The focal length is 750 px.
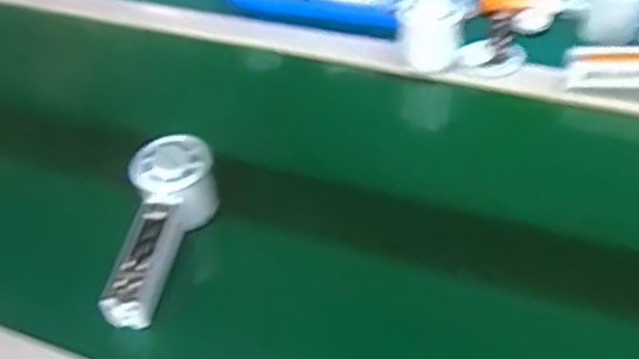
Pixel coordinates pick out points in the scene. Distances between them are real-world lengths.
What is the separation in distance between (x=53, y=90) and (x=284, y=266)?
2.615 ft

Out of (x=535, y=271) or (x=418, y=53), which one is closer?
(x=535, y=271)

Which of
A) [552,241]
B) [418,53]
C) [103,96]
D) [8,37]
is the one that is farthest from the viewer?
[103,96]

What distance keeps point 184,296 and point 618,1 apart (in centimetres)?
50.4

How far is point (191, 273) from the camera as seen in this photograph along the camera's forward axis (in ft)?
2.02

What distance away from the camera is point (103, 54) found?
1192 millimetres

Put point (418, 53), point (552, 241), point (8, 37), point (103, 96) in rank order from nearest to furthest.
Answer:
point (552, 241) → point (418, 53) → point (8, 37) → point (103, 96)

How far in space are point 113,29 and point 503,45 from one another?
25.14 inches

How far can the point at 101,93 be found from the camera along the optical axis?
1.27 metres

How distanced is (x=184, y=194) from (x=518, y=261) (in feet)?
0.85

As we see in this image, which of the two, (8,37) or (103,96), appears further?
(103,96)

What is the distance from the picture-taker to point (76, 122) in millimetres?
1324

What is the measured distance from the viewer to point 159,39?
47.39 inches

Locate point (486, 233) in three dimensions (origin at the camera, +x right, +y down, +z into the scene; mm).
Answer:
(128, 42, 587)

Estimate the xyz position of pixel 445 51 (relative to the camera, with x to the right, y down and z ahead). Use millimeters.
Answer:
(124, -126, 752)

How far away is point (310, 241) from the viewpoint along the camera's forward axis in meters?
0.62

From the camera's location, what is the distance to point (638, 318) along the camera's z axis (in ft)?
1.79

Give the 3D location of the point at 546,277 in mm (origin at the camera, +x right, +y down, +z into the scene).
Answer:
(169, 73, 569)

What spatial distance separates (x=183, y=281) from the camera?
615mm

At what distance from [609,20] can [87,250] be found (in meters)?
0.58

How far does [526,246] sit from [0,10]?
85.5cm

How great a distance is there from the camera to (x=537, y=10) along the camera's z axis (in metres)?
0.79

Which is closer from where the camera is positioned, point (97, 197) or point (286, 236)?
point (286, 236)
